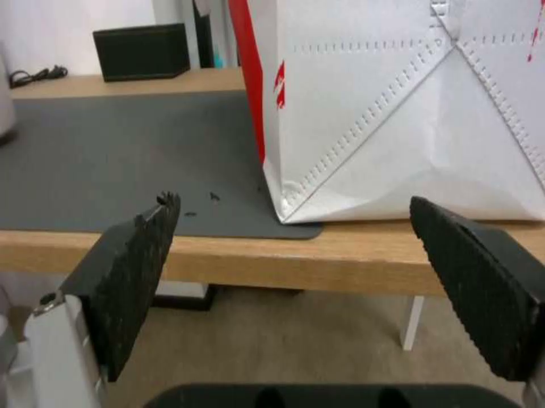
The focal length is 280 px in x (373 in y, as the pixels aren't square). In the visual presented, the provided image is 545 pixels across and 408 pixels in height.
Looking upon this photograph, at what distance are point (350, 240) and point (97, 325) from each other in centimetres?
19.1

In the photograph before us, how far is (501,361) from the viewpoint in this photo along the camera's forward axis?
78 millimetres

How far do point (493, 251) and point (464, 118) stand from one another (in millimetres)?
141

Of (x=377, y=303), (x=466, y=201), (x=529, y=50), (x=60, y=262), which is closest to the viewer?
(x=529, y=50)

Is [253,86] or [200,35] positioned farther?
[200,35]

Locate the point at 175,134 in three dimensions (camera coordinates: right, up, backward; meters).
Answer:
(-0.147, 0.080, -0.411)

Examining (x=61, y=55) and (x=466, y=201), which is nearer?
(x=466, y=201)

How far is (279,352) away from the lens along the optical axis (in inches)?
40.80

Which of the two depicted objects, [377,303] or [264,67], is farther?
[377,303]

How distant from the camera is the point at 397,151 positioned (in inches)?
8.11

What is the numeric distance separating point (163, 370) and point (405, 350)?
2.979 feet

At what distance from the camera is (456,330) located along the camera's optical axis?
1.097 m

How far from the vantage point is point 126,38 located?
0.698 m

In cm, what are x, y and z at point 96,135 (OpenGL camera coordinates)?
(-27.6, 8.2, -42.6)

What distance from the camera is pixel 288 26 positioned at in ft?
0.617

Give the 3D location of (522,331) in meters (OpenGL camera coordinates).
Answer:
(0.065, -0.025, -0.072)

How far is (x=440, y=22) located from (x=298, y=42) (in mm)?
91

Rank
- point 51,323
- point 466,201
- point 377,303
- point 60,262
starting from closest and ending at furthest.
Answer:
point 51,323, point 466,201, point 60,262, point 377,303

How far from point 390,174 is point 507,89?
84mm

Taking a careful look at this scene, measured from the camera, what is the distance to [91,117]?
49.9 centimetres

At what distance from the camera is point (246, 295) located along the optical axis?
1.240 metres

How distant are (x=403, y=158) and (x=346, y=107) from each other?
5.3 cm

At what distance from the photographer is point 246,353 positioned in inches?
41.16
